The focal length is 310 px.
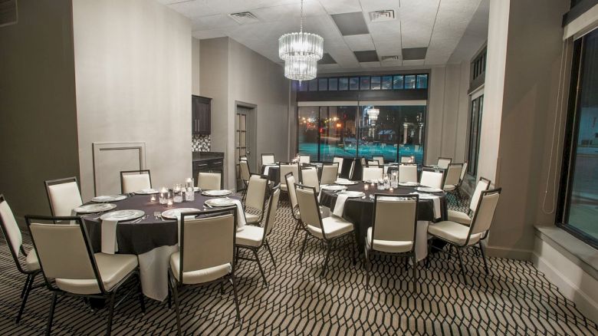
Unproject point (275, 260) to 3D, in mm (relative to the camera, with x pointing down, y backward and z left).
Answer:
(1096, -3717, 278)

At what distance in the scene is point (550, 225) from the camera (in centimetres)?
367

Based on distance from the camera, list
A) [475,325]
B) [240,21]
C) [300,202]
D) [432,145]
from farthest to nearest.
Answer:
[432,145] → [240,21] → [300,202] → [475,325]

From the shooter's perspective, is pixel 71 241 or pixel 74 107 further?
pixel 74 107

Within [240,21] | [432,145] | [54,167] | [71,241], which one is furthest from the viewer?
[432,145]

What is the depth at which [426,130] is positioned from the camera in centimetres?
988

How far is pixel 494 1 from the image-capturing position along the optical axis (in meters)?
4.19

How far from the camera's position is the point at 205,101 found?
23.2ft

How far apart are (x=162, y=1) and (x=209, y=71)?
2138mm

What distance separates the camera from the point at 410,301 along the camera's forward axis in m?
2.83

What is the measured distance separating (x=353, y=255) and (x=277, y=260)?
886 millimetres

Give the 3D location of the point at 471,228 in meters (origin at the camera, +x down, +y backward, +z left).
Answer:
(0.60, -3.08, -1.69)

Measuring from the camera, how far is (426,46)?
7516 mm

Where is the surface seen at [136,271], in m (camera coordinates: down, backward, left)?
(0.85, -2.60, 1.34)

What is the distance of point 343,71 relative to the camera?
10.5 metres

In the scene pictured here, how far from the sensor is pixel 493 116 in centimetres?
403

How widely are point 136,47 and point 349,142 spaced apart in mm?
7613

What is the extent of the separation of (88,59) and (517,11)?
533 centimetres

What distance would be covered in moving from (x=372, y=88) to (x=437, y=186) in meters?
6.24

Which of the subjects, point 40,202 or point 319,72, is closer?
point 40,202

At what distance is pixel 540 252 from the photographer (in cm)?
358

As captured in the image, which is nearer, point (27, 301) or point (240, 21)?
point (27, 301)

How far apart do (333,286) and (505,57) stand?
3.27 metres
